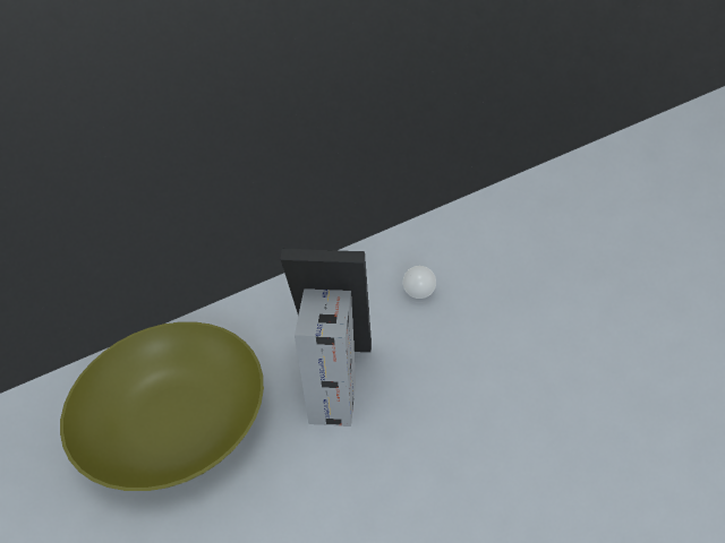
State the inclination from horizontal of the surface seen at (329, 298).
0 degrees
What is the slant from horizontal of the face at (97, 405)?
42 degrees
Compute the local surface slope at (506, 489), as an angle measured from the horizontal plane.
0 degrees
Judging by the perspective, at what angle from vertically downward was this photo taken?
46 degrees
